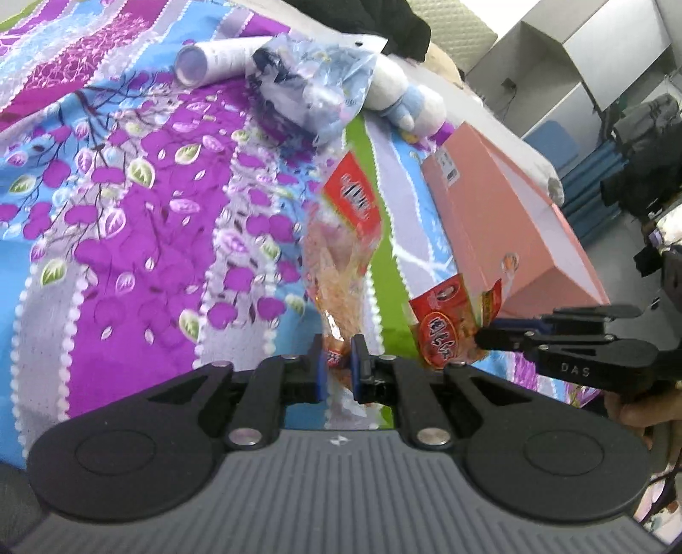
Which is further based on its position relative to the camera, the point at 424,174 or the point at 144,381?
the point at 424,174

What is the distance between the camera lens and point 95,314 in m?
0.139

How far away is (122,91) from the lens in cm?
22.3

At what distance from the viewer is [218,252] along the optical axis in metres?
0.211

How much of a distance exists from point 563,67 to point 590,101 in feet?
1.008

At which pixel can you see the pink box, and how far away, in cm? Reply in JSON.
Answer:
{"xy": [490, 222], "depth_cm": 36.4}

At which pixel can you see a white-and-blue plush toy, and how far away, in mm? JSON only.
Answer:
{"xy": [405, 98], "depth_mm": 487}

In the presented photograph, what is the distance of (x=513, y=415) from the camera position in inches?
2.38

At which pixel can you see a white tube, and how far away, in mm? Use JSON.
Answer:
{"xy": [213, 60], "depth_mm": 286}

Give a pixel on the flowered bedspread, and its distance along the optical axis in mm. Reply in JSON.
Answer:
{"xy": [128, 222], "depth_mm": 175}

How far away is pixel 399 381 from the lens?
0.288ft

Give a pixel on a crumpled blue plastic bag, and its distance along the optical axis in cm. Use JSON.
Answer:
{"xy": [316, 90], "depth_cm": 29.2}

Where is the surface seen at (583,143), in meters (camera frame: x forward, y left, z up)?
(1.833, -1.913, 0.976)

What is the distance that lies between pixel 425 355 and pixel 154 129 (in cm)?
30.0

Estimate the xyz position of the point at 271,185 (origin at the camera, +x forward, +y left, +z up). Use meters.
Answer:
(0.275, 0.062, 0.073)

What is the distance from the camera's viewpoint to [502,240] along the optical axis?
1.118 feet

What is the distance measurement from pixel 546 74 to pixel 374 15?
1768 millimetres

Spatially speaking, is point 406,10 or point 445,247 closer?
point 445,247

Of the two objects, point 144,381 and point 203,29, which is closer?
point 144,381

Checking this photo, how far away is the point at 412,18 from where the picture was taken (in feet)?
2.454

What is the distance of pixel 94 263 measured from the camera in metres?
0.147

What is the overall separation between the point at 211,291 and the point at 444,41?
2.173m

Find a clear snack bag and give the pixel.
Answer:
(341,252)
